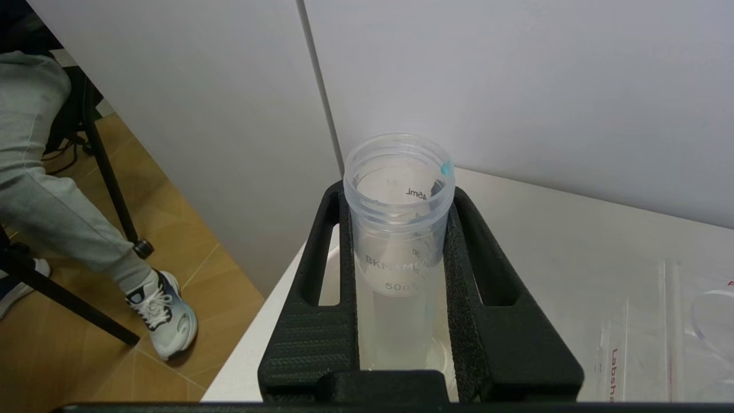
depth at the spot at (105,172) (cm): 134.2
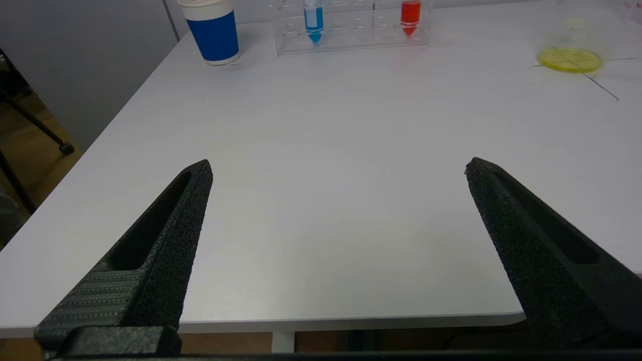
depth at the spot at (558,83) (cm): 40.2
